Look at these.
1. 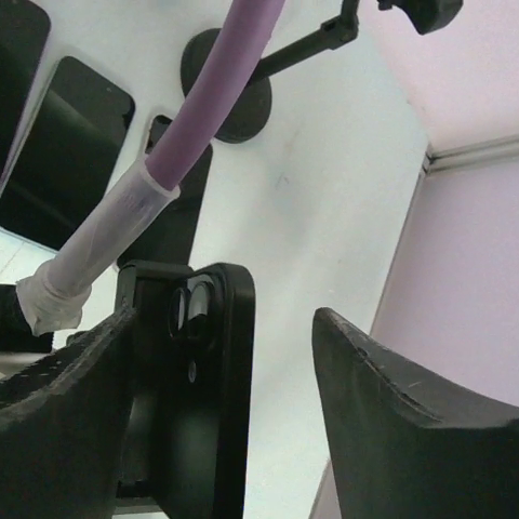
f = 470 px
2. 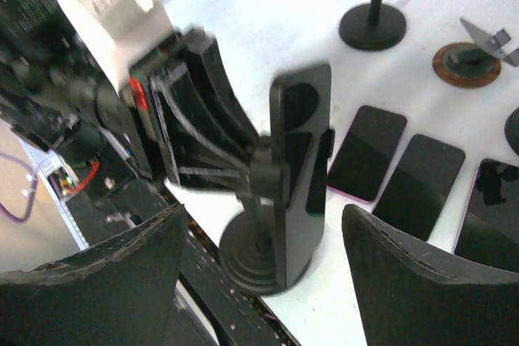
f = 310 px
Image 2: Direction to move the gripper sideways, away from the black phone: left.
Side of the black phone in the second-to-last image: left.
